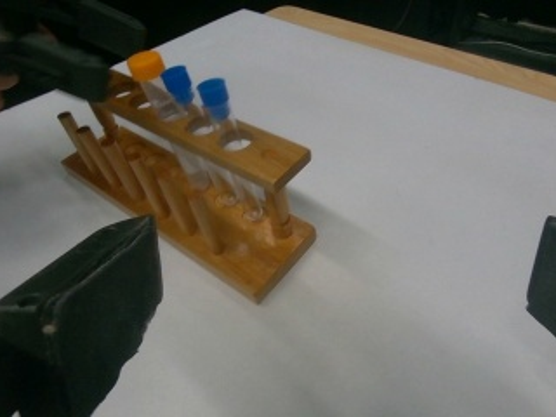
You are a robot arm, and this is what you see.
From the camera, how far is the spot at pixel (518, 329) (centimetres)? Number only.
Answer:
21.9
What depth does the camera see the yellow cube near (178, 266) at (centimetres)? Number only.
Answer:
Yellow cube not visible
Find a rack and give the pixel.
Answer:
(235, 157)
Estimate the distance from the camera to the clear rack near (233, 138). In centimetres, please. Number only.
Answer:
Can't see any clear rack
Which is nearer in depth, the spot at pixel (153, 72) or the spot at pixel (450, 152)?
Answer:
spot at pixel (153, 72)
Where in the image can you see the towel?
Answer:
Not in this picture
